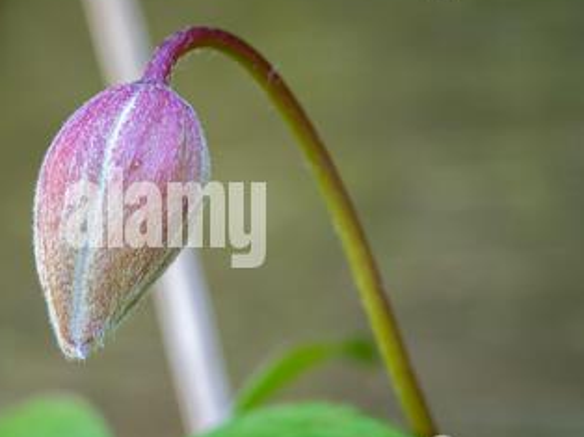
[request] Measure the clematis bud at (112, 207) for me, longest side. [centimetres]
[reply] About 2.5 cm.
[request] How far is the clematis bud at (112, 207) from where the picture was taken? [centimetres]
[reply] The clematis bud at (112, 207) sits about 14.9 cm away.
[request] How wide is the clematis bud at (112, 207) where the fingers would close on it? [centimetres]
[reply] Somewhere near 1.3 cm.
